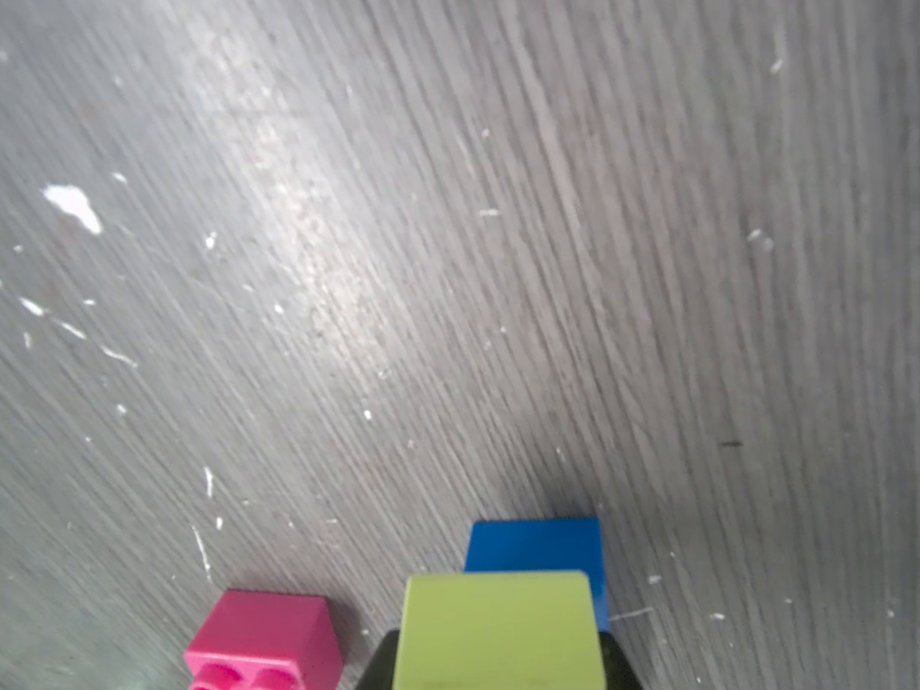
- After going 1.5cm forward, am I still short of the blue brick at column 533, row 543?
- yes
